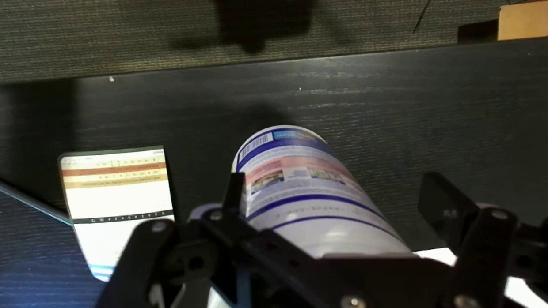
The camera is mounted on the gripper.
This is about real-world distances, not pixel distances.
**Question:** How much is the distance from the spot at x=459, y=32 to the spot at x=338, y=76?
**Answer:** roughly 38.3 in

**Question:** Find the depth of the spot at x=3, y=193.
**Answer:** Estimated at 12.7 in.

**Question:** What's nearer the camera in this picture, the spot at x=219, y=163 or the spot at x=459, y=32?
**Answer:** That's the spot at x=219, y=163.

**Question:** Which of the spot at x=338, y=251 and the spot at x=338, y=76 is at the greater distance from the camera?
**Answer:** It's the spot at x=338, y=76.

